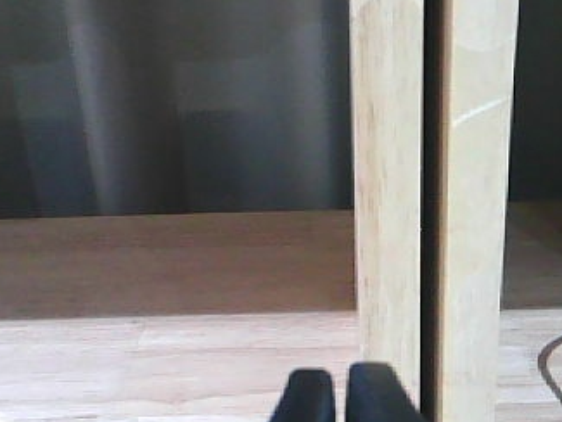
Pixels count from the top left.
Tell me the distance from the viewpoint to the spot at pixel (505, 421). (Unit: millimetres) 363 millimetres
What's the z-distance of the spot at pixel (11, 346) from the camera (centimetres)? 43.9 centimetres
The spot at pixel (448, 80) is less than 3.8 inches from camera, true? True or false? False
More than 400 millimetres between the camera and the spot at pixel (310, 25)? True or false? True
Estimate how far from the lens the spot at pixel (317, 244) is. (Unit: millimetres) 522 millimetres
